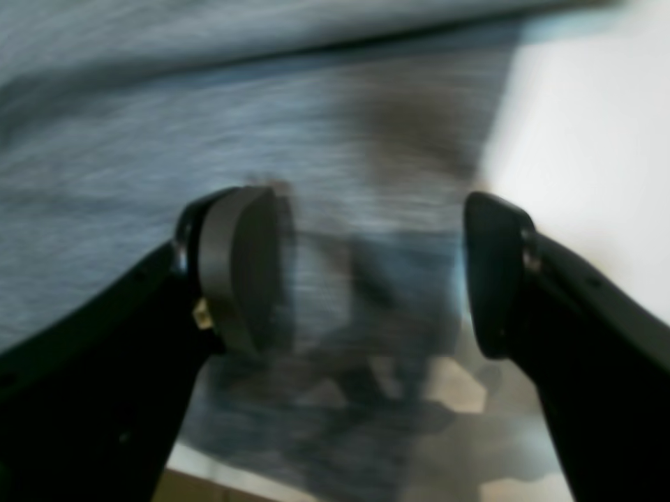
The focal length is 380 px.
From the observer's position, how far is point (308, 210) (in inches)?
4.07

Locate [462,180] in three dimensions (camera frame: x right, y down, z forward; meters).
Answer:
(0.032, -0.017, 0.092)

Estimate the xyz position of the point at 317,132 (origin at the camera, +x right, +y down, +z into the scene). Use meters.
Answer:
(-0.004, -0.031, 0.101)

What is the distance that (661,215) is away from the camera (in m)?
0.094

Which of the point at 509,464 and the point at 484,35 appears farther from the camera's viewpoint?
the point at 509,464

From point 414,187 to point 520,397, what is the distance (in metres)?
0.067

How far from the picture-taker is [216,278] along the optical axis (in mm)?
76

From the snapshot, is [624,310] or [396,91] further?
[396,91]

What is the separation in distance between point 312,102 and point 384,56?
0.021 metres

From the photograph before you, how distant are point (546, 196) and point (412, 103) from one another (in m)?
0.045

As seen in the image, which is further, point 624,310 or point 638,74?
point 638,74

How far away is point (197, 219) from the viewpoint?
0.080 m

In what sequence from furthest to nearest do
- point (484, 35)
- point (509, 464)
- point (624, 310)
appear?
point (509, 464) > point (484, 35) > point (624, 310)

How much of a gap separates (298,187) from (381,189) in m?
0.023

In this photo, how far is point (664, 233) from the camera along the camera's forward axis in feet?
0.311

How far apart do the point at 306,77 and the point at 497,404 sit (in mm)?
104

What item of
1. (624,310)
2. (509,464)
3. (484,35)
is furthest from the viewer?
(509,464)

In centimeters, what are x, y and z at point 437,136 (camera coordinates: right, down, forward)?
(2.5, -2.8, 9.3)

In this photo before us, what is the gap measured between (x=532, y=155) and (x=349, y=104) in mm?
50

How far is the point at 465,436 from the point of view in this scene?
0.110 meters

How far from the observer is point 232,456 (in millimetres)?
123

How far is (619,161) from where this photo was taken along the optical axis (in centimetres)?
9.3

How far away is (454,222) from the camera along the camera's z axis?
9.4cm
